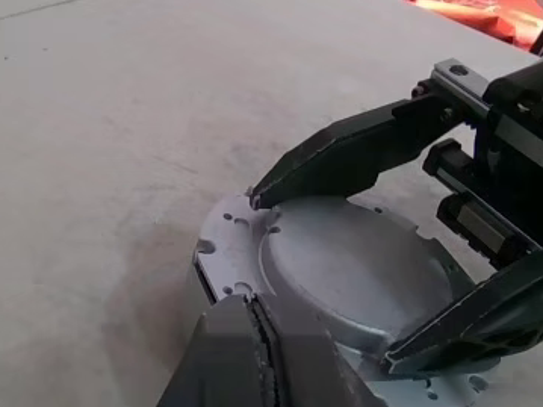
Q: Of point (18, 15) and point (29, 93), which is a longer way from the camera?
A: Point (18, 15).
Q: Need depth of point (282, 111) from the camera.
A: 13.2 inches.
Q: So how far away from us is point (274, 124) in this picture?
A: 12.5 inches.
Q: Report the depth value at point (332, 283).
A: 6.5 inches.
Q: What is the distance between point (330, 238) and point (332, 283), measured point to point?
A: 0.8 inches.
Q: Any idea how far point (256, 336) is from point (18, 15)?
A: 12.4 inches.
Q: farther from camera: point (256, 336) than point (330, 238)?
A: No.
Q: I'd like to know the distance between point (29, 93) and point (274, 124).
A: 4.8 inches.
